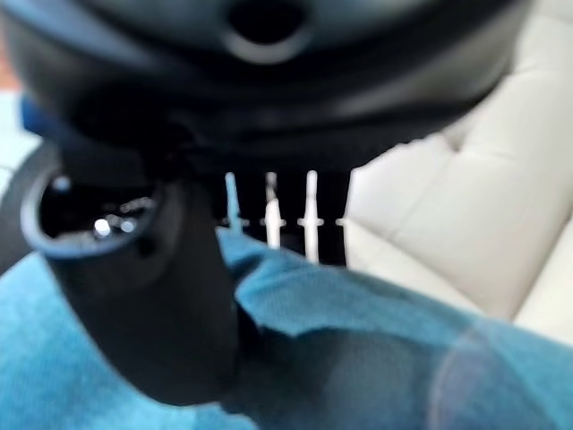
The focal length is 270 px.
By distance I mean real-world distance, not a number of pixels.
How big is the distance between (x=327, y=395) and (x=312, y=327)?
0.068 ft

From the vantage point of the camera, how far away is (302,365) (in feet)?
0.29

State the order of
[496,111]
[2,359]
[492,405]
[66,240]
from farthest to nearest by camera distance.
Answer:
[496,111]
[2,359]
[492,405]
[66,240]

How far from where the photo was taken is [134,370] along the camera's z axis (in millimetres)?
72

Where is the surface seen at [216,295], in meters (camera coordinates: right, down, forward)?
(-0.018, 0.019, 0.070)

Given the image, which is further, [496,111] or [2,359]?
[496,111]

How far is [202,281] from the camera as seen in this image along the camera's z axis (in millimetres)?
65

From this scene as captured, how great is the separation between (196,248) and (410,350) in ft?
0.26

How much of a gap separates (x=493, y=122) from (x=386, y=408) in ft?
1.63

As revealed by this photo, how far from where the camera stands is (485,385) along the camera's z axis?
8.3 cm

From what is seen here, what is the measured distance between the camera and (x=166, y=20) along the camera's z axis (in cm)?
3.9

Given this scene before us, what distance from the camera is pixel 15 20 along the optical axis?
0.122ft

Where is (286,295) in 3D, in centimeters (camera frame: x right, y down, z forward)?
(0.1, 2.6, 9.9)

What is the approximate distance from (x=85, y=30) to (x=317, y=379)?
0.331ft

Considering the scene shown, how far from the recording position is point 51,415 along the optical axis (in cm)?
10.4

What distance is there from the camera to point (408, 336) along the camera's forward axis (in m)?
0.09

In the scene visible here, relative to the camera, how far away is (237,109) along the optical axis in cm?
5.1

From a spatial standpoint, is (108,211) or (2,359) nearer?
(108,211)

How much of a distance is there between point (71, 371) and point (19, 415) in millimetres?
27

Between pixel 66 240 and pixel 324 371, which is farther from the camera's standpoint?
pixel 324 371

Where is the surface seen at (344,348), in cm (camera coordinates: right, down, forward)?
(2.0, 4.2, 9.1)

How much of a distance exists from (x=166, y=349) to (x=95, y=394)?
0.07 m

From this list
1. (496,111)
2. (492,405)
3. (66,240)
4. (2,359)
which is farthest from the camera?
(496,111)
